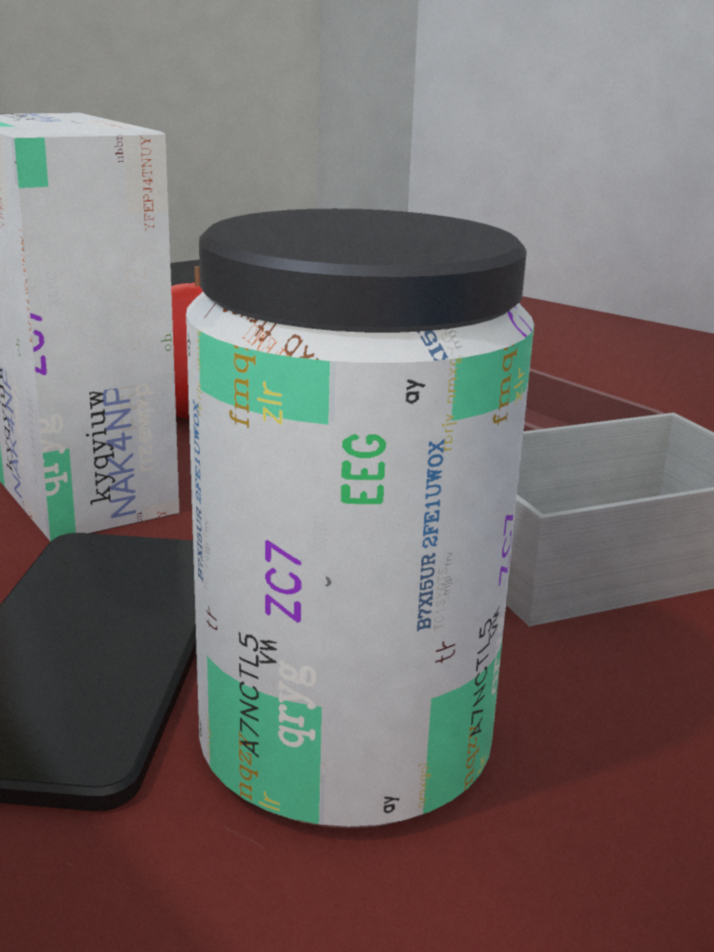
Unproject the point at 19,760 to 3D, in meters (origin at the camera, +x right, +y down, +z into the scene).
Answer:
(-0.094, 0.080, 0.294)

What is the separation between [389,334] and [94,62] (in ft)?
12.125

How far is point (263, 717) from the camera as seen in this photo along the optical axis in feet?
0.889

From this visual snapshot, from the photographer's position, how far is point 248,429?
242 millimetres

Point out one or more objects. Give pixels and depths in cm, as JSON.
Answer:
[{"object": "jar", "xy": [353, 504], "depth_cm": 24.1}, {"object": "box", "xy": [85, 323], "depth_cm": 41.0}]

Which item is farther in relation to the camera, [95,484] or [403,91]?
[403,91]

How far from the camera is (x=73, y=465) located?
428 millimetres

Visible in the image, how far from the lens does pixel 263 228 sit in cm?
26.2

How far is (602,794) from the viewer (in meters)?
0.302

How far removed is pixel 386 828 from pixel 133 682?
3.75 inches

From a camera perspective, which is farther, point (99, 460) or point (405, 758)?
point (99, 460)

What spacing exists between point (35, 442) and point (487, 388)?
0.796 ft

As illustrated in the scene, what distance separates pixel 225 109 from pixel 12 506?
3738 millimetres

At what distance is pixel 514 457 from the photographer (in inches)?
10.40

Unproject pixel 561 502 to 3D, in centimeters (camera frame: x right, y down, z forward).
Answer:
(9.1, 1.2, 46.9)

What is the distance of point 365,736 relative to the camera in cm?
26.7

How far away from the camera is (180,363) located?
53.5 centimetres

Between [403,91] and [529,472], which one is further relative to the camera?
[403,91]
